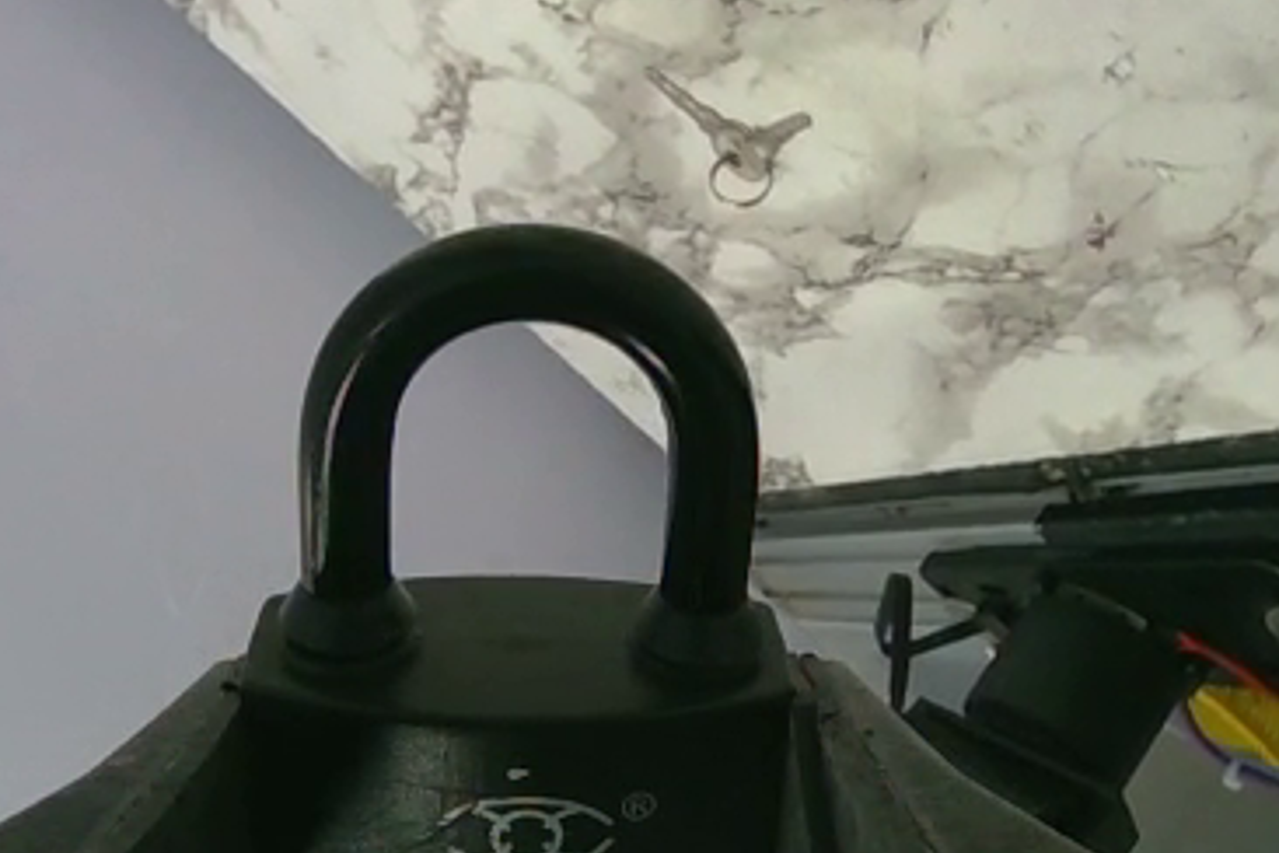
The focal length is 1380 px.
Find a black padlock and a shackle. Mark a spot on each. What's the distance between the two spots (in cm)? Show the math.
Black padlock: pixel (518, 770), depth ≈ 12.8 cm
Shackle: pixel (497, 274), depth ≈ 11.5 cm
Offset in the image plane ≈ 4.4 cm
Depth offset = 12.8 - 11.5 = 1.3 cm
Straight-line distance = sqrt(offset in the image plane^2 + depth offset^2) = sqrt(4.4^2 + 1.3^2) = 4.6 cm
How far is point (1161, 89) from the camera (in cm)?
29.4
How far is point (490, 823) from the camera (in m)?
0.130
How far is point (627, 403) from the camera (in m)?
0.676
